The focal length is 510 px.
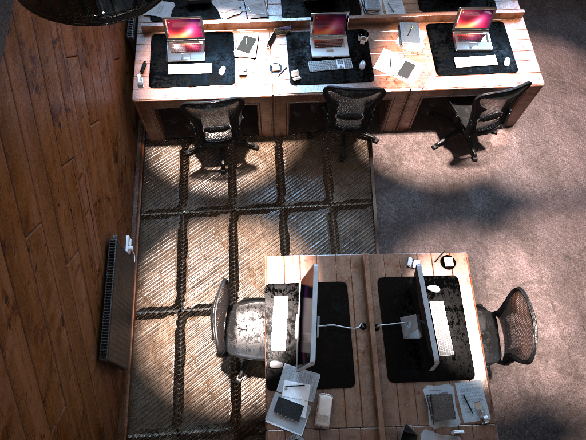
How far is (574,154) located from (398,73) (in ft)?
7.48

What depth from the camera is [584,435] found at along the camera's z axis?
177 inches

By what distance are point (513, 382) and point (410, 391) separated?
1359mm

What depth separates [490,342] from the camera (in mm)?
4354

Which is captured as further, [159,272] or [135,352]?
[159,272]

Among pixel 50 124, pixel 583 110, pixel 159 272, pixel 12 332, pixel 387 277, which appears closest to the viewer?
pixel 12 332

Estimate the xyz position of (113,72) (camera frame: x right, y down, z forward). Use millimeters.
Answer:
(-1671, -1368, 4713)

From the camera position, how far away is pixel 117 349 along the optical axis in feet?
13.6

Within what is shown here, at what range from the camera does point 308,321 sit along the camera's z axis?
3635mm

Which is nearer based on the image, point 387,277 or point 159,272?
point 387,277

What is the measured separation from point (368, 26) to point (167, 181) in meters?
2.70

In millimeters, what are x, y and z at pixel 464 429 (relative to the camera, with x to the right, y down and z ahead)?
(1290, 1569, 3808)

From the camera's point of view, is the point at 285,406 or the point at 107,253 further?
the point at 107,253

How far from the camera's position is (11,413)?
2.63 meters

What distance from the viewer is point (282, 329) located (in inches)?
159

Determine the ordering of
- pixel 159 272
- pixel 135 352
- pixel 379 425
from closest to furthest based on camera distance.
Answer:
pixel 379 425 < pixel 135 352 < pixel 159 272

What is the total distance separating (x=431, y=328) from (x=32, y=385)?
253 centimetres

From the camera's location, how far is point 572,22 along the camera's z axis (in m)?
6.43

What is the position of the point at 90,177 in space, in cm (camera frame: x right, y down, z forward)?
(-158, -33, 396)

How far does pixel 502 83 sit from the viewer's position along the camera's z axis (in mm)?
5107

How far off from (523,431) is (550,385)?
497 millimetres

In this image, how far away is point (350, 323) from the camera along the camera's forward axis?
411 centimetres

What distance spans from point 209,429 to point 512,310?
2761 millimetres
